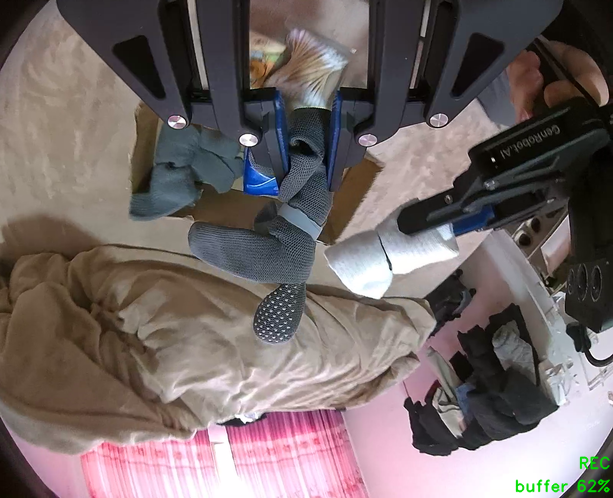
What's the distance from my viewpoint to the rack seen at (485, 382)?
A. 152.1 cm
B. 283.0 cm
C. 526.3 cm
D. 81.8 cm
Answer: D
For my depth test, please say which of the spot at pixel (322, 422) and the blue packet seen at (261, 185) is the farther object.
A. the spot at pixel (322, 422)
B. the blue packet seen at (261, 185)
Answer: A
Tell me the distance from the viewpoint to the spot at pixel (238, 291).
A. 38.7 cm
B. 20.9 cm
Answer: A
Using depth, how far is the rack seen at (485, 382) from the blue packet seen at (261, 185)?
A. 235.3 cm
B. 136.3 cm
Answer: B
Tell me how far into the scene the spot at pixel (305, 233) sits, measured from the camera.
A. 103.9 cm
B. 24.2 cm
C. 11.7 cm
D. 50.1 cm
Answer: C
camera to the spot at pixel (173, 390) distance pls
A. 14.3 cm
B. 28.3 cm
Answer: B
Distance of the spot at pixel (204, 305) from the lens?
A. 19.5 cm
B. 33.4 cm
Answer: B
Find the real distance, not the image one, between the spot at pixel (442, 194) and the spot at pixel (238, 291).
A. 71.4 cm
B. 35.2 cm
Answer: B
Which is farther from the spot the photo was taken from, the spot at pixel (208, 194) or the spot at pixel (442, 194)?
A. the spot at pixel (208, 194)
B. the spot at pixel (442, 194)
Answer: A
